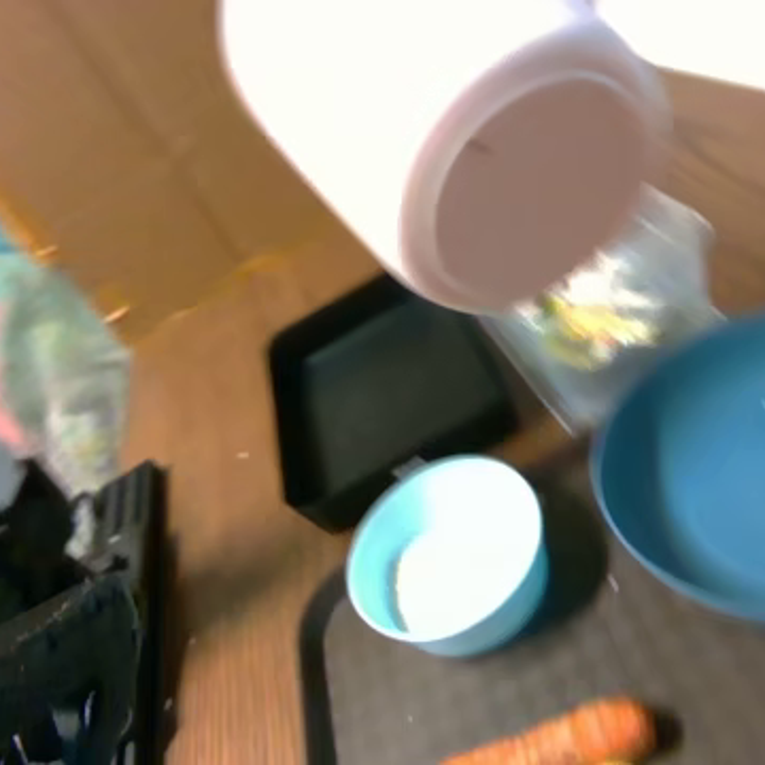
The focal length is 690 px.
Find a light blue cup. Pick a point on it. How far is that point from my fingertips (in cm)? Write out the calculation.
Where the fingertips would meet: pixel (461, 632), depth ≈ 9.5 cm
Light blue cup: pixel (466, 500), depth ≈ 44.0 cm
Ahead = object depth - fingertip depth = 44.0 - 9.5 = 34.5 cm
Right of the fingertips ≈ 0.2 cm
Down from the fingertips ≈ 4.2 cm
Distance = sqrt(ahead^2 + right^2 + down^2) = sqrt(34.5^2 + 0.2^2 + 4.2^2) = 34.8 cm
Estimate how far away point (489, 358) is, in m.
0.582
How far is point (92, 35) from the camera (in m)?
0.764
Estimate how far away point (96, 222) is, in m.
0.870
